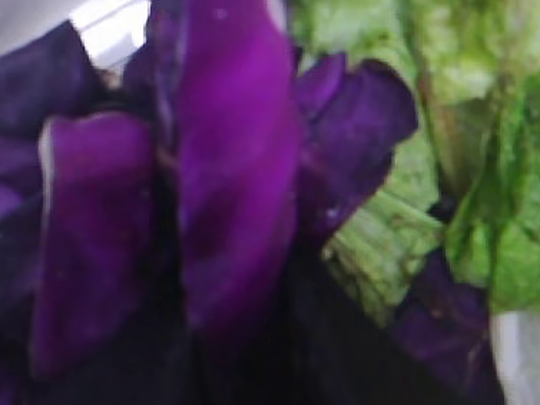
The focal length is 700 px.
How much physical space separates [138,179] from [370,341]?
3.9 cm

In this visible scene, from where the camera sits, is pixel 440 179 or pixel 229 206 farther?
pixel 440 179

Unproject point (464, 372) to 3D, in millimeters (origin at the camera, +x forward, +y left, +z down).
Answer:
(129, -34, 30)

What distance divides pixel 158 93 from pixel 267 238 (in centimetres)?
2.7

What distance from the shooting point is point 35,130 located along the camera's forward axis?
10.2 cm

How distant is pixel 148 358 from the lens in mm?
83

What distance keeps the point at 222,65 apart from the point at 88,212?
0.031 meters

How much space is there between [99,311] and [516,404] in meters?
0.072

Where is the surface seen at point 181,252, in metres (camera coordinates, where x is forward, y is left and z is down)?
(0.095, 0.012, 0.007)

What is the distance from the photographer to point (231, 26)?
0.087 m

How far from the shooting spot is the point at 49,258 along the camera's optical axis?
10.2 cm

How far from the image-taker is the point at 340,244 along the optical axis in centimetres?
12.4

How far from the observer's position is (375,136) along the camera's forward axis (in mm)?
113

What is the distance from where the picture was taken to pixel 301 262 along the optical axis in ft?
0.362

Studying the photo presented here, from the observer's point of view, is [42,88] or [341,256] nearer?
[42,88]

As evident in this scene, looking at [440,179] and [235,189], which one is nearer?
[235,189]

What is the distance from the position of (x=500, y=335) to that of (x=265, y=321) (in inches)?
1.80

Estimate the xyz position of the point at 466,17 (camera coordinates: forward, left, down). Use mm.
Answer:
(103, -29, -27)

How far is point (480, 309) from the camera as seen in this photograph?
124 millimetres

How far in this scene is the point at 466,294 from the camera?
12.4 centimetres

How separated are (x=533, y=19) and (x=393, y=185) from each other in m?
0.034
